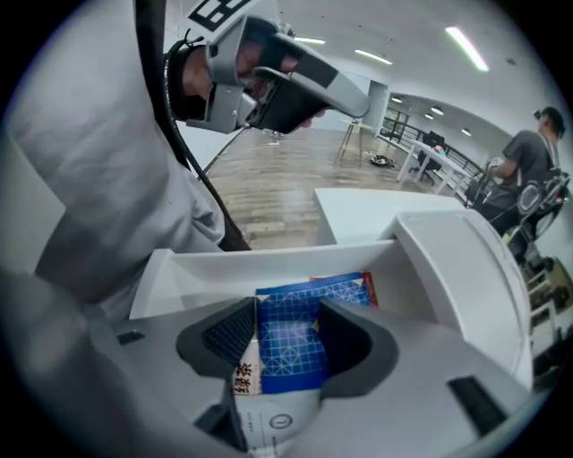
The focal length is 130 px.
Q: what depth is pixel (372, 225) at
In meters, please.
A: 0.197 meters, roughly.
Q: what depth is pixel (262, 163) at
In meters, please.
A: 2.103 meters, roughly.
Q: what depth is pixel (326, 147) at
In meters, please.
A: 2.771 meters, roughly.
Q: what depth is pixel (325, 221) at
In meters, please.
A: 0.213 meters, roughly.
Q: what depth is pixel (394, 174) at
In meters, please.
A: 2.066 meters, roughly.
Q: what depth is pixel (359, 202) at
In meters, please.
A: 0.233 meters, roughly.
